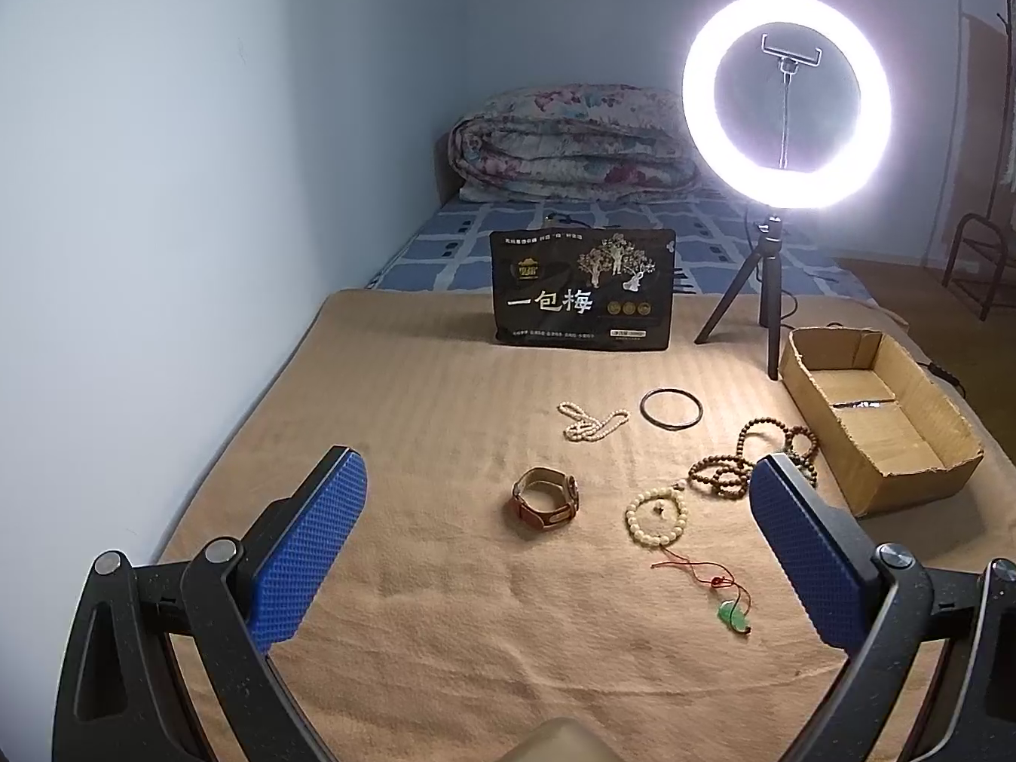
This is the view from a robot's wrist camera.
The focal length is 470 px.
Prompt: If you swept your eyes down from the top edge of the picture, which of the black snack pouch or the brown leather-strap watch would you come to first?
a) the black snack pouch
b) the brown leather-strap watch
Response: a) the black snack pouch

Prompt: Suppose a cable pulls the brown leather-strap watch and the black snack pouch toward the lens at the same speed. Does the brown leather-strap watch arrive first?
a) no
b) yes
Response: b) yes

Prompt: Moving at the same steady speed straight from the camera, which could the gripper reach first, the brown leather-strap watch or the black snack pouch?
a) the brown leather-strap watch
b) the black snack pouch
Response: a) the brown leather-strap watch

